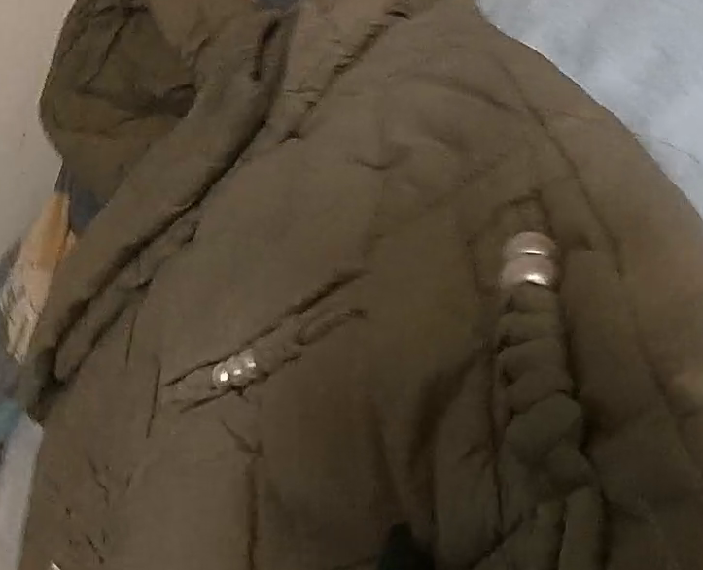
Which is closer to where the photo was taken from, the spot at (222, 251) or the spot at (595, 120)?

The spot at (595, 120).

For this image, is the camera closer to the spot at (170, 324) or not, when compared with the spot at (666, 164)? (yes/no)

No.

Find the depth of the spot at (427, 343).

Roughly 0.131 m.

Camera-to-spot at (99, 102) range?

Roughly 0.641 m.

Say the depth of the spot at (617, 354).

Roughly 0.098 m.

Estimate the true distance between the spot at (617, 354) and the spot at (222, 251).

Roughly 0.208 m.

